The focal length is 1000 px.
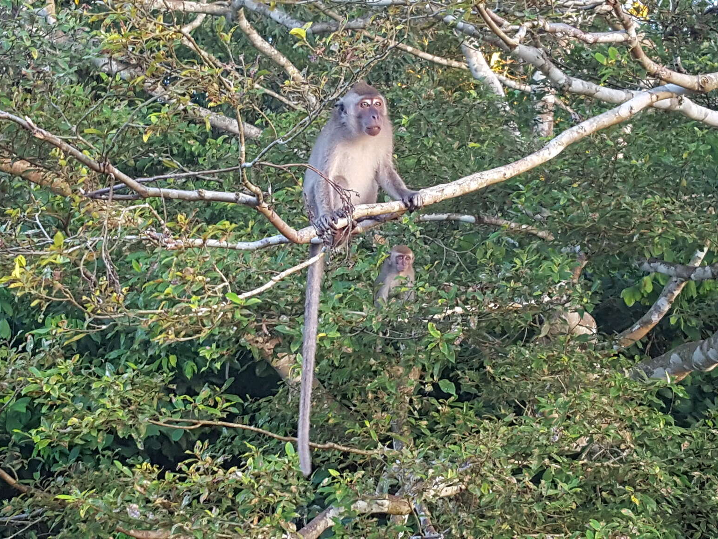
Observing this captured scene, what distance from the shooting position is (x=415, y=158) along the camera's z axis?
634cm

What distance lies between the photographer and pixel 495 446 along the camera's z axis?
436 centimetres

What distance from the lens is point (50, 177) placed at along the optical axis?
211 inches

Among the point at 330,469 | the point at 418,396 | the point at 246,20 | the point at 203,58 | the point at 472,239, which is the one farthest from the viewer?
the point at 246,20

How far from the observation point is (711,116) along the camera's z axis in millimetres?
4685

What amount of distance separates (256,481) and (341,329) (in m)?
1.00

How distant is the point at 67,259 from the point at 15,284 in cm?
21

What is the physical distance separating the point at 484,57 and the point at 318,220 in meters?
3.18

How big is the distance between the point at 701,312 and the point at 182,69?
14.6 feet

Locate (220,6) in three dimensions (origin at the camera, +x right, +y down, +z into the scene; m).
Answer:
(-1.05, -2.00, 7.68)

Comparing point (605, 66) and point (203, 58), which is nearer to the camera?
point (203, 58)

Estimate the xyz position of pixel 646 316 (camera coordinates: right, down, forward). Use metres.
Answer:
(1.88, 0.31, 6.51)

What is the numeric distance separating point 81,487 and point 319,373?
138cm

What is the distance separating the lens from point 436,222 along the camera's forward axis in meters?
6.84

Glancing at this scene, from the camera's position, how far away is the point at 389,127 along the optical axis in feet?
19.7

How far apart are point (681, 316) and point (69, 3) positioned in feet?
21.0

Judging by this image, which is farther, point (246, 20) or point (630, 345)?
point (246, 20)

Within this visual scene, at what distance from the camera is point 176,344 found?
642 centimetres

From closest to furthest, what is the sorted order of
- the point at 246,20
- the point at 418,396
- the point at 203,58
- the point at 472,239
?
1. the point at 203,58
2. the point at 418,396
3. the point at 472,239
4. the point at 246,20

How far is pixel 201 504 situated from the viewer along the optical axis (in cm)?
450

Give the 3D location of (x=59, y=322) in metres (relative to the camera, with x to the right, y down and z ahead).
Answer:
(-1.33, 0.24, 4.53)

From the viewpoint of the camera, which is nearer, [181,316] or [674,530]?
[181,316]

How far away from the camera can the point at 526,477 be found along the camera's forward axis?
4352 millimetres
